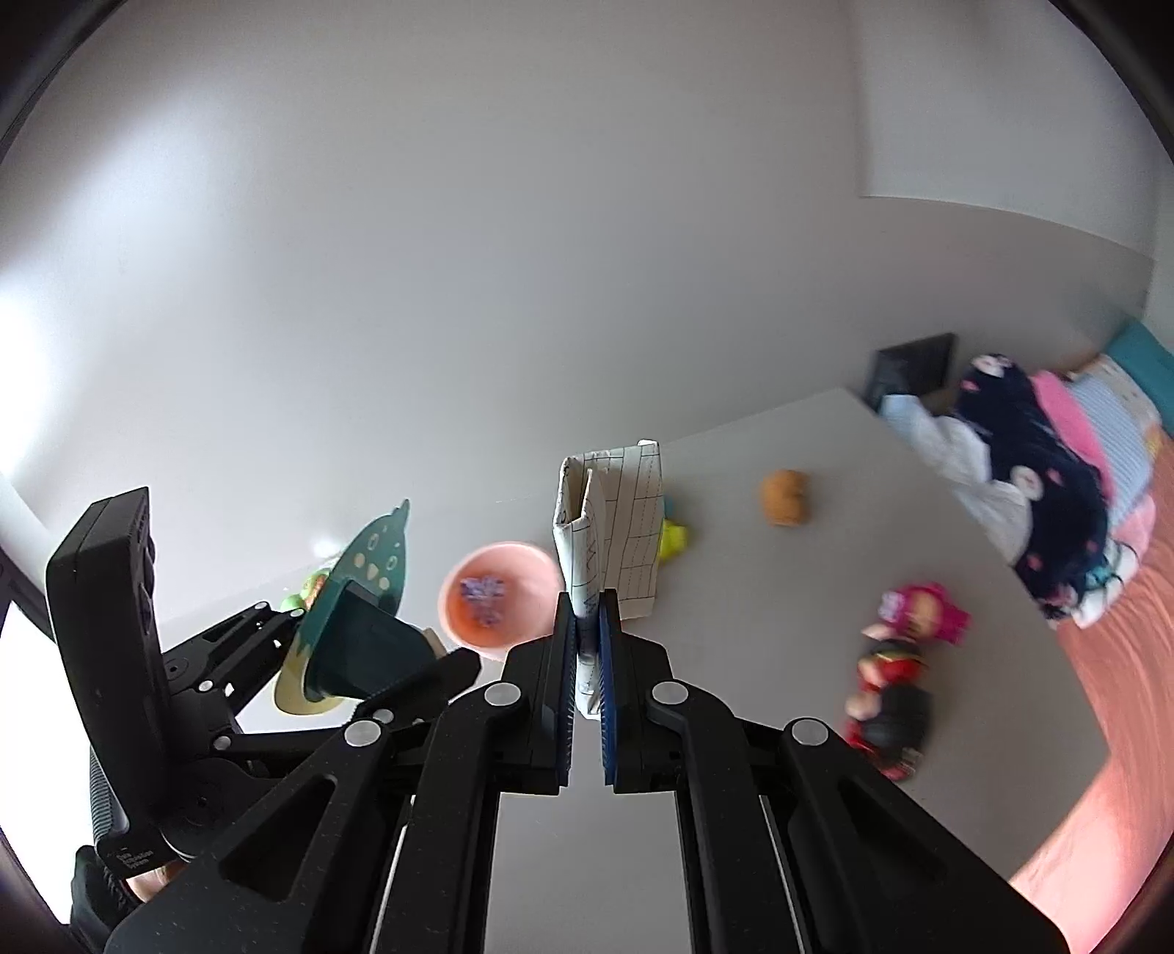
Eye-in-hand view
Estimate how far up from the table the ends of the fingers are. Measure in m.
0.179
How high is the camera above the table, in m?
0.297
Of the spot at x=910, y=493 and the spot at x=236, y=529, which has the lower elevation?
spot at x=910, y=493
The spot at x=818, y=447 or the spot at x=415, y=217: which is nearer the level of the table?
spot at x=818, y=447
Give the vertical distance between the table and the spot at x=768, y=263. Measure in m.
0.158
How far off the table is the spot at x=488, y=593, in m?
0.024
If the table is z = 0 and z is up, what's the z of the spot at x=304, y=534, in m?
0.037
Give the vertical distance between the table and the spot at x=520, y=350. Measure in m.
0.135
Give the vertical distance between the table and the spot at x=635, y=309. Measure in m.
0.142
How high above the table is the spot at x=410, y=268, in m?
0.229
